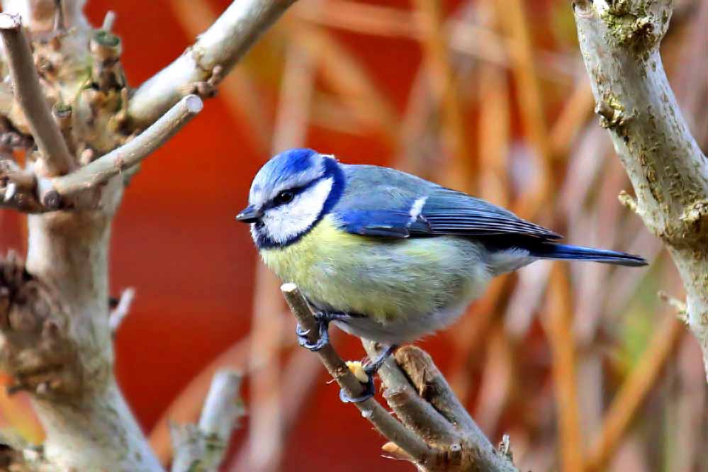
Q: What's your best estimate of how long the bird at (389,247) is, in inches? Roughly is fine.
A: My estimate is 4in.
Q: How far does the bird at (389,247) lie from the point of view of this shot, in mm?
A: Approximately 345mm.
